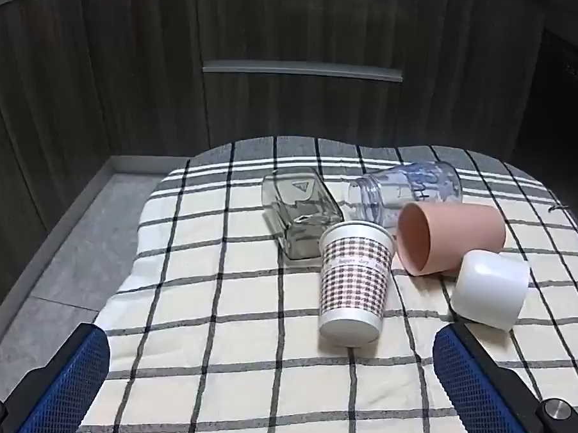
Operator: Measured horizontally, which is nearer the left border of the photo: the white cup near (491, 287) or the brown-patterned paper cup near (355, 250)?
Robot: the brown-patterned paper cup
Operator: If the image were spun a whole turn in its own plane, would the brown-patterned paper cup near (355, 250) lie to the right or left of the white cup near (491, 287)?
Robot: left
